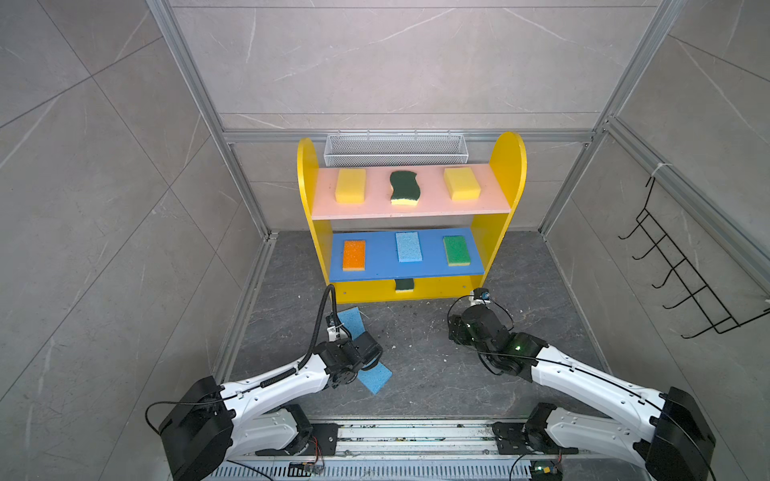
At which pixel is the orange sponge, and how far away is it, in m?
(354, 251), 0.947 m
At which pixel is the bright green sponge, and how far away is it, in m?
(457, 253), 0.944 m
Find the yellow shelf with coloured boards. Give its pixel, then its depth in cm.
(406, 232), 100.7 cm
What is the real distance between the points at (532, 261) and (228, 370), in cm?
112.1
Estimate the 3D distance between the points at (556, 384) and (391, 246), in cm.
60.0
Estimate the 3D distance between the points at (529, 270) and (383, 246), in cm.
57.1
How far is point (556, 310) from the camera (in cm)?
99.5
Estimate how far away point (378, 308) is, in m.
1.00
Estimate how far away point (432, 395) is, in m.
0.82
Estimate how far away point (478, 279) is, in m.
0.95
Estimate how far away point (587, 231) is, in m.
0.99
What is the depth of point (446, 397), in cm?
82.2
